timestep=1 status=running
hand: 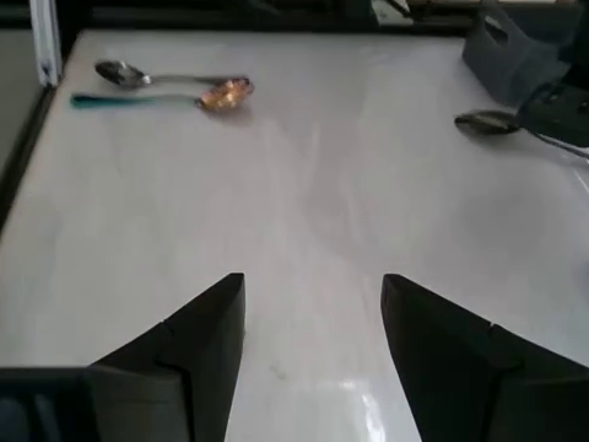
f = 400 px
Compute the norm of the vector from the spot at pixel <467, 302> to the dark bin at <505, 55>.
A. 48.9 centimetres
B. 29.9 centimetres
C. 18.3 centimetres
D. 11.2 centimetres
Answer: B
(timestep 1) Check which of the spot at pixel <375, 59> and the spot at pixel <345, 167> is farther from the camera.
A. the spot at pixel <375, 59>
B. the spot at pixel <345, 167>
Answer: A
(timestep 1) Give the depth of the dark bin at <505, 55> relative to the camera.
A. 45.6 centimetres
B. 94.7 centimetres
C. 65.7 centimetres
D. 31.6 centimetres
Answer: A
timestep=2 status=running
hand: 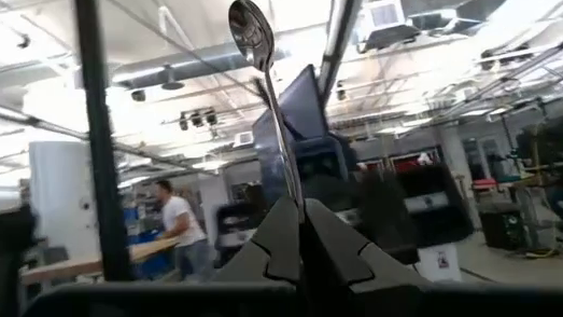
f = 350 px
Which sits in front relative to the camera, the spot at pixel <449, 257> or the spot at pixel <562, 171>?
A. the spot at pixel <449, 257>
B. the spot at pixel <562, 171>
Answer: A
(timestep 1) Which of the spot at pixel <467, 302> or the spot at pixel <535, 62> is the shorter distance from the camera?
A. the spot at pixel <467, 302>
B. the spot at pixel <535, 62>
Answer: A
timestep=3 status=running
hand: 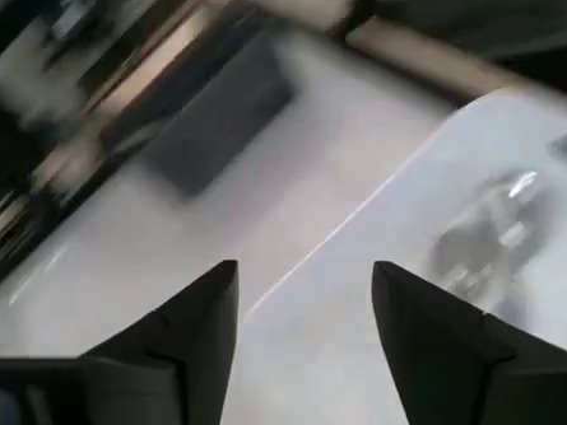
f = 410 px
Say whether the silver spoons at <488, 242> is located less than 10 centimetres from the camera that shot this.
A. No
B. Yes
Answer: A
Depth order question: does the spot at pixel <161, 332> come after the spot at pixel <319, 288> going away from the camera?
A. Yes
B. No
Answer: B
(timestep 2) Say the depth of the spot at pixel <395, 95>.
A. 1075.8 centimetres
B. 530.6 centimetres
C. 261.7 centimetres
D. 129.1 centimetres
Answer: B
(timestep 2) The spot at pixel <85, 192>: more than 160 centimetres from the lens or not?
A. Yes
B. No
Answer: A
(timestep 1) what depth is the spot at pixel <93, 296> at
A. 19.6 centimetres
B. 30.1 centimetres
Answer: B
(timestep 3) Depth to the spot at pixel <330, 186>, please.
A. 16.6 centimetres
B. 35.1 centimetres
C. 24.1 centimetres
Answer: B
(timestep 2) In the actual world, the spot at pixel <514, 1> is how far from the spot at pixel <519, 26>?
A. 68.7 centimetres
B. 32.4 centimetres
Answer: A
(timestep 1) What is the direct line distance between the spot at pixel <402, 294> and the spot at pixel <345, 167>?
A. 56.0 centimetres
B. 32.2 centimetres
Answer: B
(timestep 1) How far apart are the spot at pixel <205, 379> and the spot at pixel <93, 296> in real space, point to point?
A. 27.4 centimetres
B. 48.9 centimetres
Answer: A
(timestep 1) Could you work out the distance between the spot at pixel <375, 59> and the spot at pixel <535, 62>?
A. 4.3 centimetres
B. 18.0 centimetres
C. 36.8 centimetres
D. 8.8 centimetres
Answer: B
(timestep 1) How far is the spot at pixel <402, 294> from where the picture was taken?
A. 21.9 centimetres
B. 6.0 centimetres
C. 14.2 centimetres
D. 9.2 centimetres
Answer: D
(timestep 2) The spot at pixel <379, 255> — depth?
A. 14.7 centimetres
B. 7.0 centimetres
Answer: B
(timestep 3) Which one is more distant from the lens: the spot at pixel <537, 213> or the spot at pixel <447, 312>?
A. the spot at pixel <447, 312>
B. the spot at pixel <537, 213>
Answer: B
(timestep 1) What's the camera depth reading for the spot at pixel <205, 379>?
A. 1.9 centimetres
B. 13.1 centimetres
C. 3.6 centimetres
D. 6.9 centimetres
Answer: D
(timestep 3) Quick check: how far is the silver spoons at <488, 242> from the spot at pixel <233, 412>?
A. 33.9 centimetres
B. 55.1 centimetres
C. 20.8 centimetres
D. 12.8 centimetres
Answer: C
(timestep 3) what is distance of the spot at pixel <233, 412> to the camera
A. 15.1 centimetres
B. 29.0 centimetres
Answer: B
